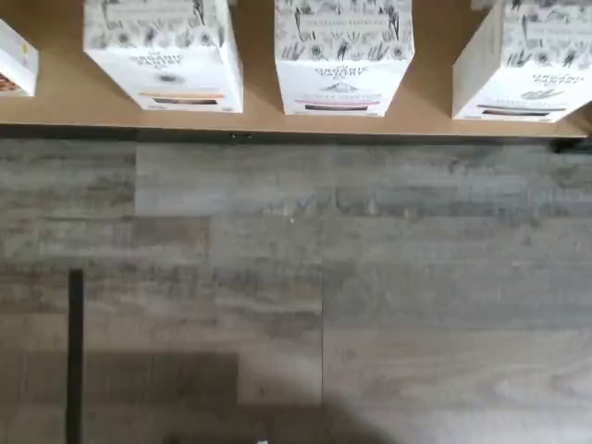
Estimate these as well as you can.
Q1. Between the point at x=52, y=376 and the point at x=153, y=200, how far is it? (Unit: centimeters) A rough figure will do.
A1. My estimate is 26 centimeters.

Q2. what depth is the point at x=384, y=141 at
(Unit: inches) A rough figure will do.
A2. Looks like 29 inches.

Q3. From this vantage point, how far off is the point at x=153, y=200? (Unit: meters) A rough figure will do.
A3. Estimated at 0.73 meters.

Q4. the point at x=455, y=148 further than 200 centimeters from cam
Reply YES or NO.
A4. NO

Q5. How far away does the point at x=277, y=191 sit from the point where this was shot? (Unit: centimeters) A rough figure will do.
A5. Depth: 73 centimeters.

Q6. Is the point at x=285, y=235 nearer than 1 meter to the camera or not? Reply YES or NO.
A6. YES

